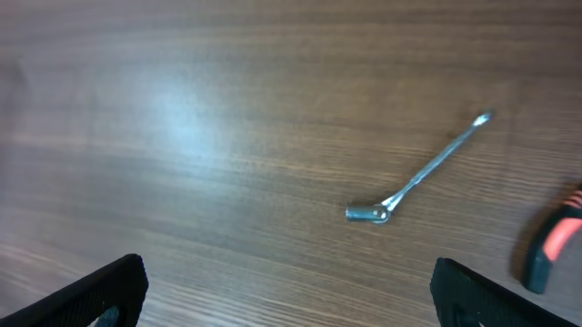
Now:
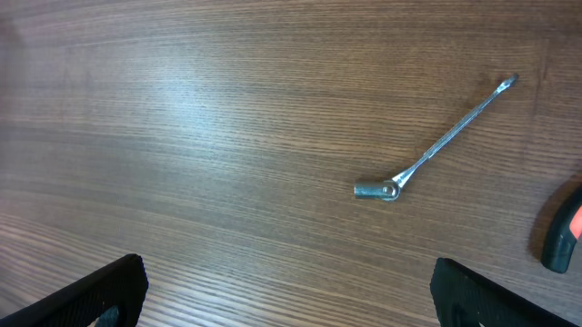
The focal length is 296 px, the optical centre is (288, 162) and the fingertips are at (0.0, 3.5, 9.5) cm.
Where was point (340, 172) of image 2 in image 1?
[333, 195]
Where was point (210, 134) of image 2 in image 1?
[210, 157]
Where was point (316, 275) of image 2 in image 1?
[310, 296]
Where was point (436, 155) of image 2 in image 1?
[423, 181]
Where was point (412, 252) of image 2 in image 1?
[401, 273]
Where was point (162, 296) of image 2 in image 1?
[156, 316]
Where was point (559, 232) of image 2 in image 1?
[536, 255]
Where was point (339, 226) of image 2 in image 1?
[332, 247]
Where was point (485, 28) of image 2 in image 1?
[465, 67]
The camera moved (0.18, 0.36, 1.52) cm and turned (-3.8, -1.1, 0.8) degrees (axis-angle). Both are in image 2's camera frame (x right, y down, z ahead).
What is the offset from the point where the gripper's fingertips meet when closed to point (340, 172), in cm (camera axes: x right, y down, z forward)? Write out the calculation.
Match in image 1: (333, 195)
Lens distortion: small
With the camera's turn undone = (333, 195) rotated by (3.8, 1.1, -0.8) degrees = (339, 175)
Disparity in y = 175 − 172 = 3 px, too small to triangulate
Depth by eye ≈ 25.5 cm
Right of the camera = (x − centre x) × depth / focal length = (340 − 288) × 25.5 / 296 = 4.5 cm
Down from the camera = (y − centre y) × depth / focal length = (172 − 162) × 25.5 / 296 = 0.9 cm
From the fingertips = (right, down, depth) − fingertips = (4.5, 0.9, 25.5) − (0.0, 3.5, 9.5) = (4.5, -2.6, 16.0) cm
If I closed now, would that point be between the fingertips? no
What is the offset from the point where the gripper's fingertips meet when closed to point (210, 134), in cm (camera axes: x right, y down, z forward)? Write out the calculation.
Match in image 1: (210, 157)
Lens distortion: small
With the camera's turn undone = (210, 157) rotated by (3.8, 1.1, -0.8) degrees = (216, 138)
Disparity in x = 216 − 210 = 6 px, too small to triangulate
Depth by eye ≈ 29.2 cm
Right of the camera = (x − centre x) × depth / focal length = (210 − 288) × 29.2 / 296 = -7.7 cm
Down from the camera = (y − centre y) × depth / focal length = (134 − 162) × 29.2 / 296 = -2.8 cm
From the fingertips = (right, down, depth) − fingertips = (-7.7, -2.8, 29.2) − (0.0, 3.5, 9.5) = (-7.7, -6.3, 19.7) cm
If I closed now, would that point be between the fingertips? no
